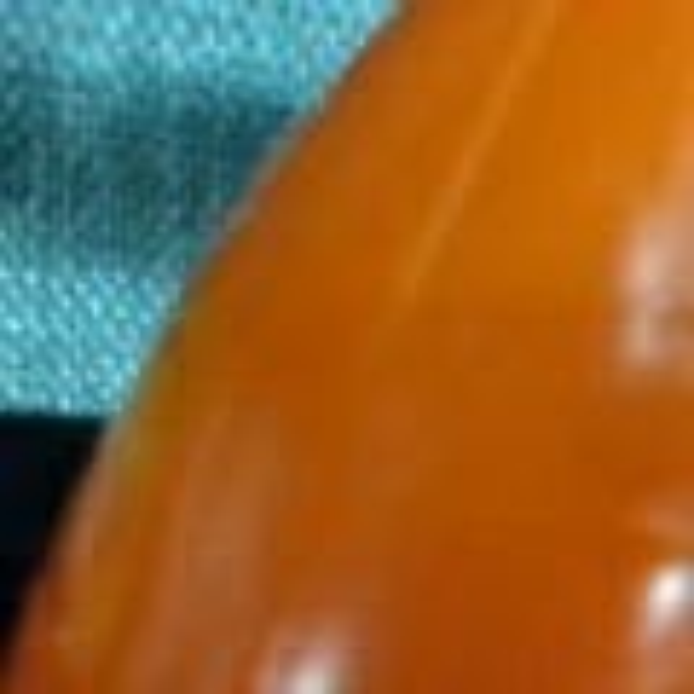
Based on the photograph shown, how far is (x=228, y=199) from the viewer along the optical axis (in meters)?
0.089

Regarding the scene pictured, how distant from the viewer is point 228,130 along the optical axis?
0.289 ft

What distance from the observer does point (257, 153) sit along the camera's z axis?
0.289 feet

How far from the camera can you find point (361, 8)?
0.282ft

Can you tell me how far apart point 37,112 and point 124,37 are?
0.012 metres

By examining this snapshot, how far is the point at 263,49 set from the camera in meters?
0.087

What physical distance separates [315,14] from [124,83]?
2.0cm

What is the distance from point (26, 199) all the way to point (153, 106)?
16 mm

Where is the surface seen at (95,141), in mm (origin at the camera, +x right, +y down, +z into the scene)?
(-28, -23, 89)

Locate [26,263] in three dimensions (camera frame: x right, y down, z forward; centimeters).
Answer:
(-3.6, -1.2, 9.1)

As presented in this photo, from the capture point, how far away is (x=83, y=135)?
0.089 meters

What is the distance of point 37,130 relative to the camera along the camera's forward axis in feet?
0.292

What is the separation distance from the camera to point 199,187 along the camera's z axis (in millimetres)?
89

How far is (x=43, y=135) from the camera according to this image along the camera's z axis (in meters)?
0.089

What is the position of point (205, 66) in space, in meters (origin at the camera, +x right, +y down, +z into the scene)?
(-0.017, -0.030, 0.087)
